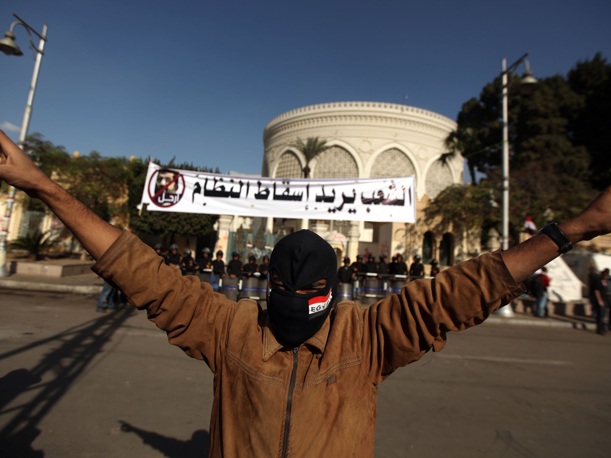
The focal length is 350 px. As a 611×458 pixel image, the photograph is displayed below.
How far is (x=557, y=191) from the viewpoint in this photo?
2127 cm

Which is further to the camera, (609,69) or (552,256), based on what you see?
(609,69)

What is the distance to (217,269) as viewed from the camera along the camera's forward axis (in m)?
9.85

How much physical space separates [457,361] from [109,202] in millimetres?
19469

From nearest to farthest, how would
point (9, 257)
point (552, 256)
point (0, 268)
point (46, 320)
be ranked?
1. point (552, 256)
2. point (46, 320)
3. point (0, 268)
4. point (9, 257)

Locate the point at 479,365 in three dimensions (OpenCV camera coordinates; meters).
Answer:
(2.67, 2.10, 5.42)

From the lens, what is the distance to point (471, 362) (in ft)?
18.3

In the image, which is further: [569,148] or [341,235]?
[569,148]

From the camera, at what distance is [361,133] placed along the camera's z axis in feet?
89.9

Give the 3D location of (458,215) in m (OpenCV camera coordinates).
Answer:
(9.17, -0.80, 21.20)

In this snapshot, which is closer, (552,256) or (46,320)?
(552,256)

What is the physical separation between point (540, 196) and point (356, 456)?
21300mm

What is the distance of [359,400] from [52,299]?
9.75 m

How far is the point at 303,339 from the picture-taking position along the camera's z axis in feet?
4.17

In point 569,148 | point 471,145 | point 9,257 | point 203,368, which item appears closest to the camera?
point 203,368

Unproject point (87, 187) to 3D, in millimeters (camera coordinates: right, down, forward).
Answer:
(-11222, -2158, 18203)

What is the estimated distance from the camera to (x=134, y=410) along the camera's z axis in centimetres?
339

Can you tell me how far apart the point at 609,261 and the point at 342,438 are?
1700 centimetres

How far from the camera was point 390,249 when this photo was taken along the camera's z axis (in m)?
23.1

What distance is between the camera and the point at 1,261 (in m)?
10.5

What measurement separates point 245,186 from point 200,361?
555 centimetres

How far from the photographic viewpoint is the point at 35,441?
2.77m

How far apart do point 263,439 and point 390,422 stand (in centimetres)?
274
